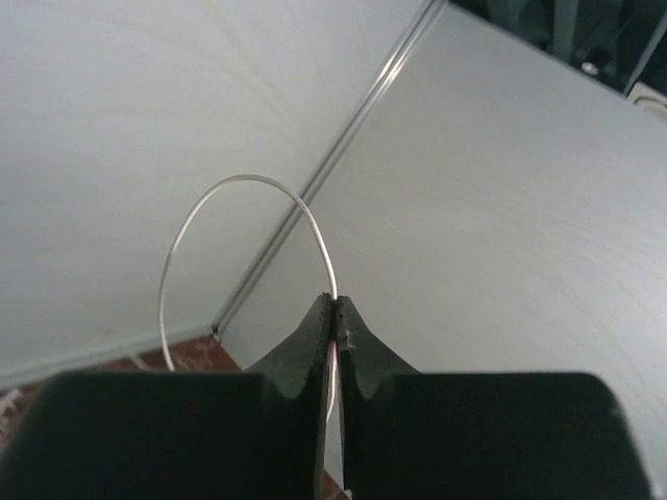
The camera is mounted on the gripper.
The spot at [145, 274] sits 73.7 cm from the camera.
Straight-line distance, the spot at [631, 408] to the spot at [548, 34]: 399.8 cm.
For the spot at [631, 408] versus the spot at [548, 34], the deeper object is the spot at [548, 34].
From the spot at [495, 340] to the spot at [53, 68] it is 78.5 cm.
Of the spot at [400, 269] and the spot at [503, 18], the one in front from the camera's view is the spot at [400, 269].
